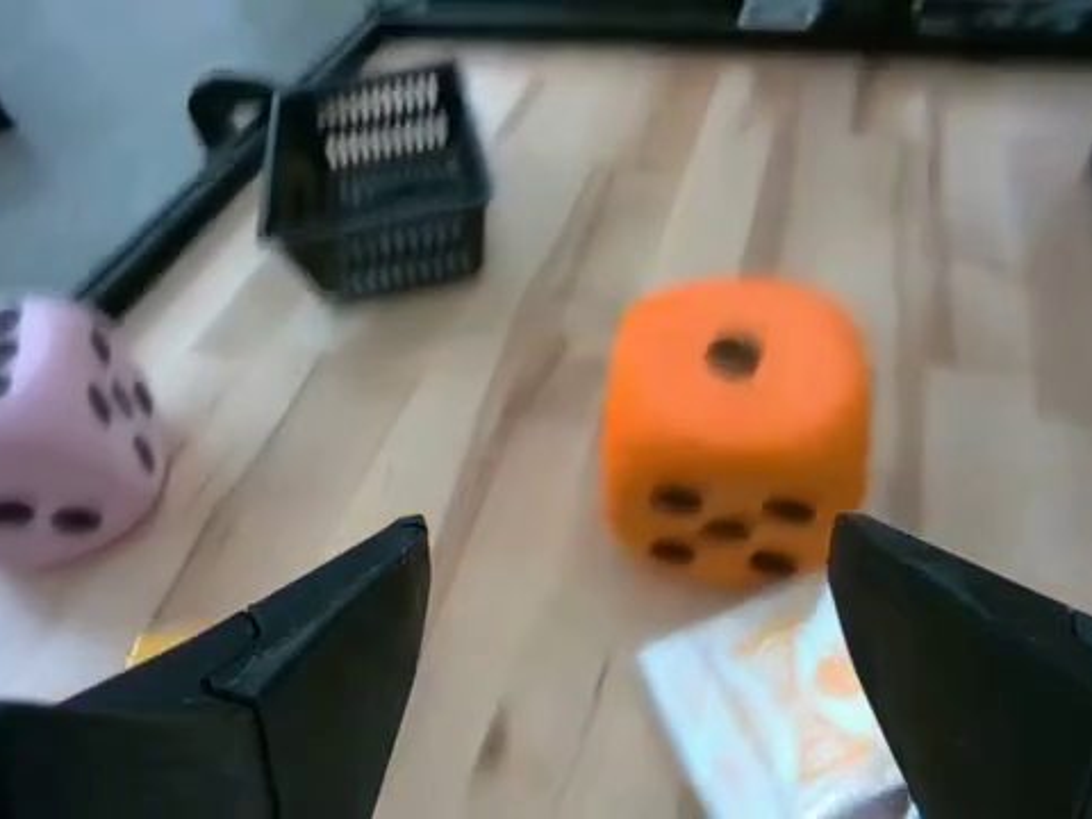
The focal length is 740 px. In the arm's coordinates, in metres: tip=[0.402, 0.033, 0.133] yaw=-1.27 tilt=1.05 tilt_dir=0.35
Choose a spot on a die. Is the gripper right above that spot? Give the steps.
Die: pixel (735, 422)
Spot straight below the gripper: (651, 794)
Gap right in the image ≈ 0.031 m
Gap up in the image ≈ 0.078 m
Image right, in the arm's axes = (cos(yaw), sin(yaw)) = (cos(-1.27), sin(-1.27)) = (0.296, -0.955)
Image up, in the arm's axes = (-sin(yaw), cos(yaw)) = (0.955, 0.296)
Move = gap right · image right + gap up · image up = 0.031 · (0.296, -0.955) + 0.078 · (0.955, 0.296) = (0.084, -0.007) m
New position = tip + move = (0.402, 0.033) + (0.084, -0.007) = (0.486, 0.026) m
Length of the move = √(0.084² + (-0.007)²) = 0.084 m
Lined up (within 0.02 m)? 0.084 ≥ 0.02, so no
